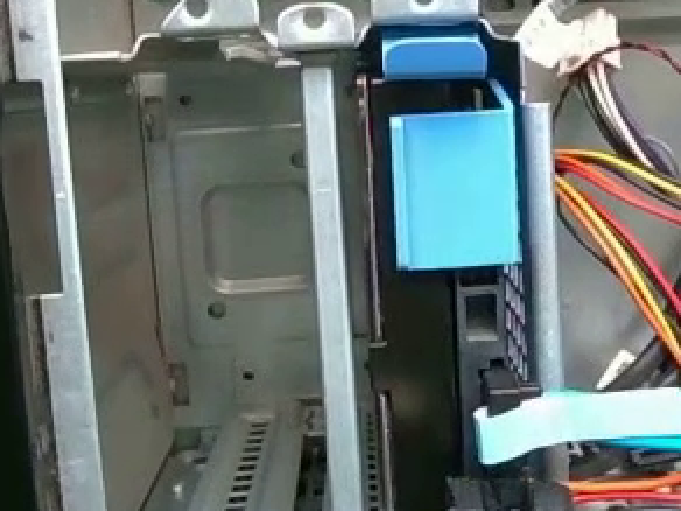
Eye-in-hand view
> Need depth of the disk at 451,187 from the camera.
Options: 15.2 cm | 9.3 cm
15.2 cm
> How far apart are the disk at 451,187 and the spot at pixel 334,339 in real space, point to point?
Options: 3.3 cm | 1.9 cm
3.3 cm
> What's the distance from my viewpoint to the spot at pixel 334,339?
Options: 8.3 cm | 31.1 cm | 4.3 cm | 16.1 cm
16.1 cm
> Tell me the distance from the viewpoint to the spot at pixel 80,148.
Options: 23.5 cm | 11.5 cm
23.5 cm
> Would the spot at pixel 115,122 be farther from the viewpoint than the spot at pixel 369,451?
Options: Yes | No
Yes
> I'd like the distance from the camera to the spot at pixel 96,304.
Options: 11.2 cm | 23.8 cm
23.8 cm
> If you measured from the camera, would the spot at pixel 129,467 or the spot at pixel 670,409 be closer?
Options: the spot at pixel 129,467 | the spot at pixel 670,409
the spot at pixel 670,409
